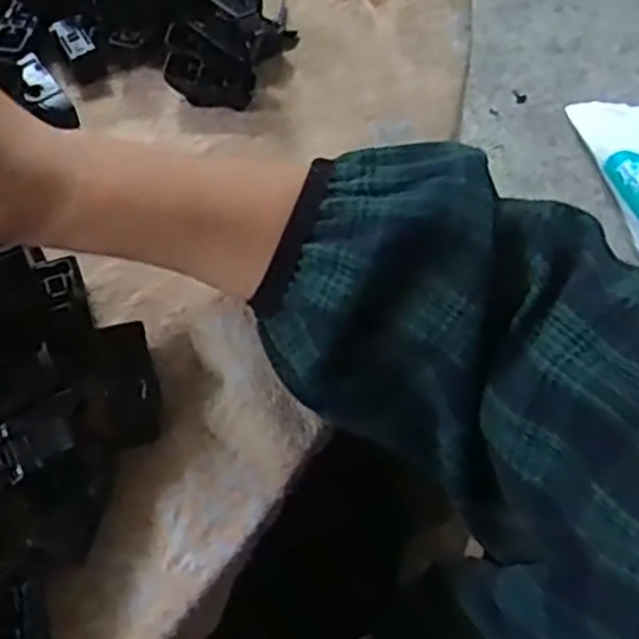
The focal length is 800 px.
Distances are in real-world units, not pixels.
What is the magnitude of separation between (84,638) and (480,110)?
1.29 meters

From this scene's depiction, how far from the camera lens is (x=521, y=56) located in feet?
4.94

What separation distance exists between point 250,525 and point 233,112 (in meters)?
0.20

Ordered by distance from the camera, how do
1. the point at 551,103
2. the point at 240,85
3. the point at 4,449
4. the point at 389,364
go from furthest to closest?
1. the point at 551,103
2. the point at 240,85
3. the point at 389,364
4. the point at 4,449

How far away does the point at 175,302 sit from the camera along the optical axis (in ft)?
1.20

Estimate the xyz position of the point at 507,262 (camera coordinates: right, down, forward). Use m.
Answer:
(0.070, -0.023, 0.313)

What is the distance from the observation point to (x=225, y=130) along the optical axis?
1.319 feet

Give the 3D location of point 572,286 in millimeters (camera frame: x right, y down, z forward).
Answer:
(94, -14, 315)

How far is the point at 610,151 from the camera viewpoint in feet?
4.61

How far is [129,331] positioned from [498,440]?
158 mm

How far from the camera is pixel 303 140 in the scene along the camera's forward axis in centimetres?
40.7

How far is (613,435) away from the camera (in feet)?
0.96

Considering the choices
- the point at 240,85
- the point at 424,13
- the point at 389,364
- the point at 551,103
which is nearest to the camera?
the point at 389,364

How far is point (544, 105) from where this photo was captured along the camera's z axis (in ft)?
4.75

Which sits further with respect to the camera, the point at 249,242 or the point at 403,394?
the point at 403,394

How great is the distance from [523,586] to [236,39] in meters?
0.28

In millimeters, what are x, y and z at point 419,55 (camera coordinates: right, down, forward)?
(54, -146, 435)

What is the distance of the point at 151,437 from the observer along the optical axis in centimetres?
34.3

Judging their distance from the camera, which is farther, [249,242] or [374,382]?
[374,382]

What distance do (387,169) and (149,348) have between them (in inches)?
5.18

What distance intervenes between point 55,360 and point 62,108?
0.426 ft

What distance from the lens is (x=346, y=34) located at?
0.43 m

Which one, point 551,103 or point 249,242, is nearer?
point 249,242
